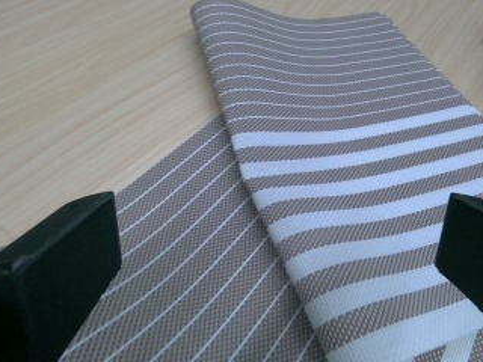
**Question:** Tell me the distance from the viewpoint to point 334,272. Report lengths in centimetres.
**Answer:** 16.7 cm

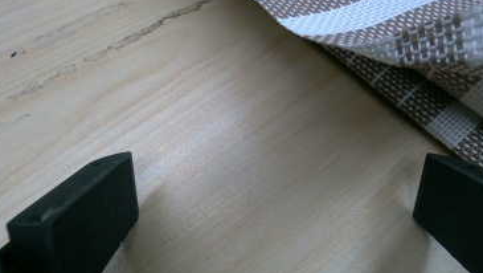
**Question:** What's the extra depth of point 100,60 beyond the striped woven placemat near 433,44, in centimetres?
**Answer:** 5.6 cm

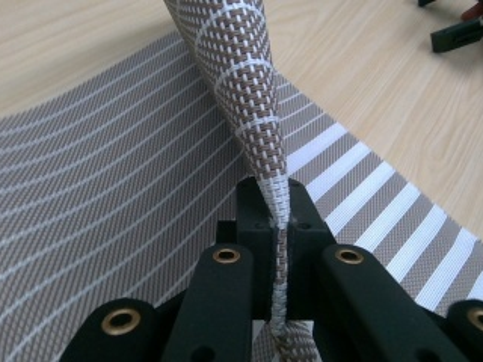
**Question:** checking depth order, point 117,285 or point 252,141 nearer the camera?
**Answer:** point 252,141

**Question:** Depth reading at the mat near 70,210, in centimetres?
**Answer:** 17.1 cm

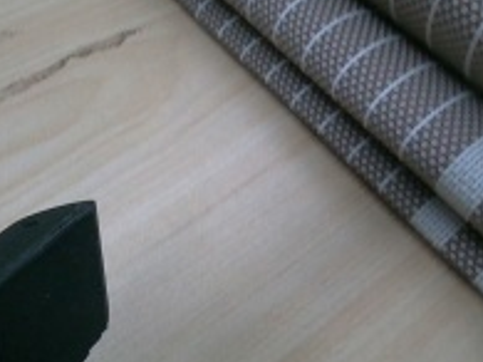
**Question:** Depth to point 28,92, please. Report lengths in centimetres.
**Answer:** 18.0 cm

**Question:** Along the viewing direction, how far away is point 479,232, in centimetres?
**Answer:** 13.4 cm

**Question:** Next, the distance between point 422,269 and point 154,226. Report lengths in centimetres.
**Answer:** 7.5 cm

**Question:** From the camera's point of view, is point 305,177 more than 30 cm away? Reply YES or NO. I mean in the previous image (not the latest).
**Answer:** NO

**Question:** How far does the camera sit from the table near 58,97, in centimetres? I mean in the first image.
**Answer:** 25.9 cm

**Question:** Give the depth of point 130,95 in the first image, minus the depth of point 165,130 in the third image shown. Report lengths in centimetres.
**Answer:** 4.7 cm

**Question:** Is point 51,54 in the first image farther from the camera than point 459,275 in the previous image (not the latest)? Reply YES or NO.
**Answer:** YES

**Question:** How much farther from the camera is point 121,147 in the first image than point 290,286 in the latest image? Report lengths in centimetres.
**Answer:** 9.1 cm

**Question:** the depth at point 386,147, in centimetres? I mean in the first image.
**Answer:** 24.8 cm

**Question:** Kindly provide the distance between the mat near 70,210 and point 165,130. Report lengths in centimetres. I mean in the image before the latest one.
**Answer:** 7.9 cm

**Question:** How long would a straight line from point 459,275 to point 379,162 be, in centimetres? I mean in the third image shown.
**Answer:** 9.0 cm

